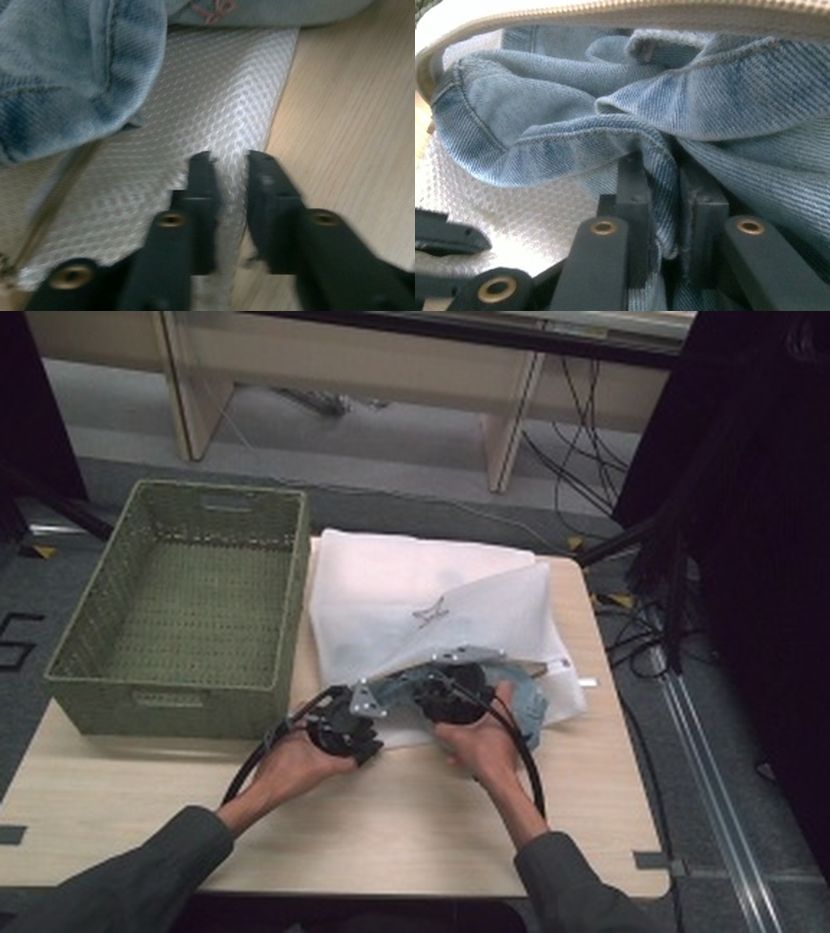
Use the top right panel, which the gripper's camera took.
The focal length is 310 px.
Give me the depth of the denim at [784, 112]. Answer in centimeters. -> 6.2 cm
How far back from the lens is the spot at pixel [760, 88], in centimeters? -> 6.4 cm
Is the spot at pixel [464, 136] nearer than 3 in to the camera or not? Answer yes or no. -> no
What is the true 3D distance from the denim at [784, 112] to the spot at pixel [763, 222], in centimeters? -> 2.3 cm
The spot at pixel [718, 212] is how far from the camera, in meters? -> 0.069 m
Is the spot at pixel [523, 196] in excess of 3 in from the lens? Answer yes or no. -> yes
